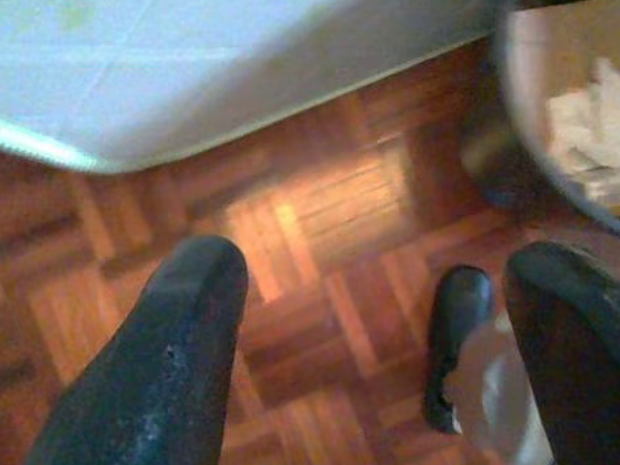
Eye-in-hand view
Tell me the distance from the viewpoint to the point at (283, 16). Give it in cm. 39.8
Distance of the point at (328, 126) from the lens? Give it in cm. 62.7
Determine whether the point at (88, 288) is located at a distance greater than 50 centimetres from the camera. yes
Is the point at (392, 269) more distant from the camera than 100 centimetres? no
What's the camera's distance to the point at (337, 167)? Give it in cm. 62.9
